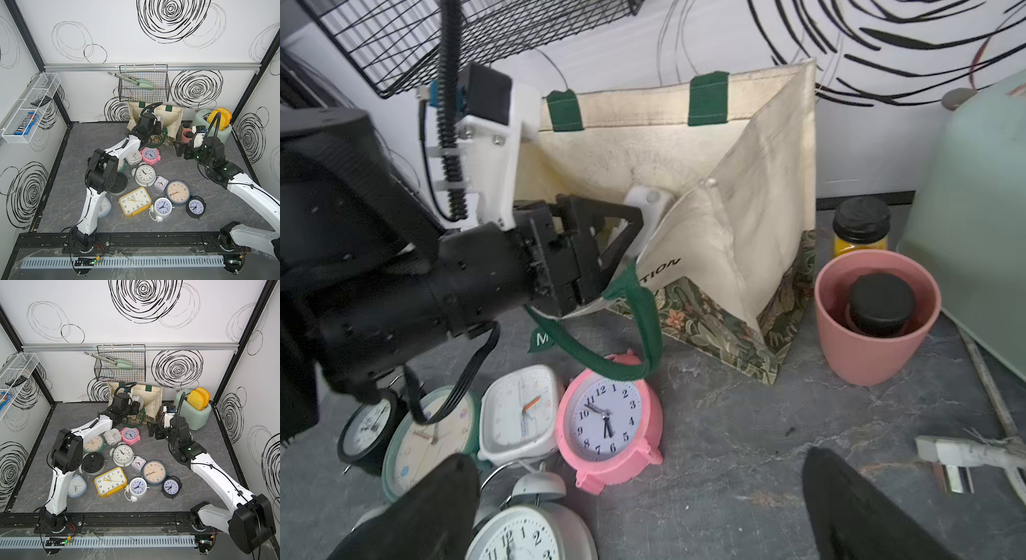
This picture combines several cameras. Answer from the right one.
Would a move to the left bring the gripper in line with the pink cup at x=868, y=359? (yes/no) no
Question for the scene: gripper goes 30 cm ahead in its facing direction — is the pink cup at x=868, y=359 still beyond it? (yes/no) no
